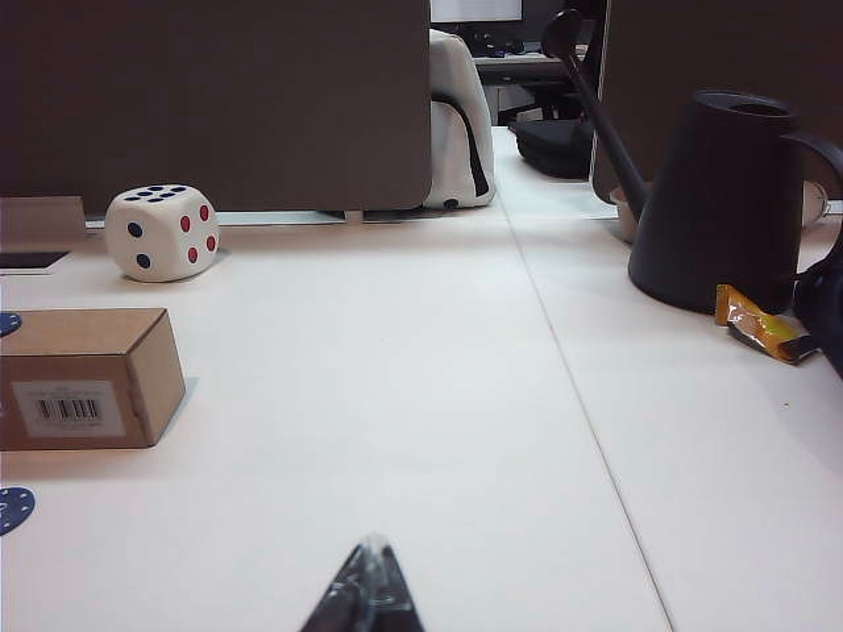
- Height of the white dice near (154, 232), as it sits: 0.081 meters
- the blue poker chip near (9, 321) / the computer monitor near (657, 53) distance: 0.671 meters
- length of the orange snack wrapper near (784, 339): 0.084 meters
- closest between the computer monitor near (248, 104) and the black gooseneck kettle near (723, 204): The black gooseneck kettle
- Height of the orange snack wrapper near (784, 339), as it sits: 0.020 meters
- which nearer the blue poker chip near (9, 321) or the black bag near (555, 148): The blue poker chip
